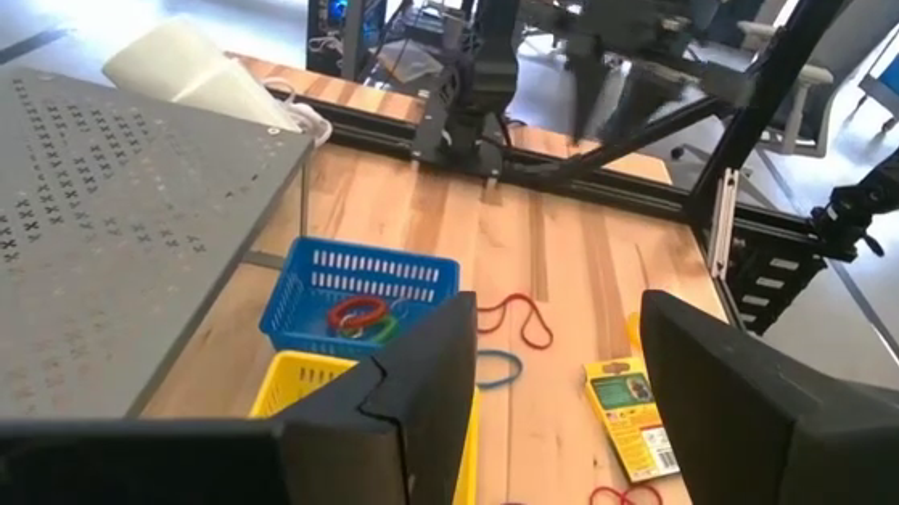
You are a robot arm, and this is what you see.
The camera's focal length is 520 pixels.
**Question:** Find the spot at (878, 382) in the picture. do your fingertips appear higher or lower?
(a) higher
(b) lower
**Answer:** a

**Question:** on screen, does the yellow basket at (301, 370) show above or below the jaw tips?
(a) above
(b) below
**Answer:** b

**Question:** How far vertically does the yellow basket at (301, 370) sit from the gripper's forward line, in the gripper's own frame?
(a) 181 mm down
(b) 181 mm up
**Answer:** a

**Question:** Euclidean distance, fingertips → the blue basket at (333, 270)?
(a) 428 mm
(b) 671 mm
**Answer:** a

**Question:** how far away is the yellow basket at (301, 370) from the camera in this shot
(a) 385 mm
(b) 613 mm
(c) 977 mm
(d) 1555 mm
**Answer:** a

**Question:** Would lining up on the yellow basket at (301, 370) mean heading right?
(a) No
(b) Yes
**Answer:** a

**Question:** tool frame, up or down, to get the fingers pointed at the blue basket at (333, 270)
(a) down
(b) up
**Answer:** a

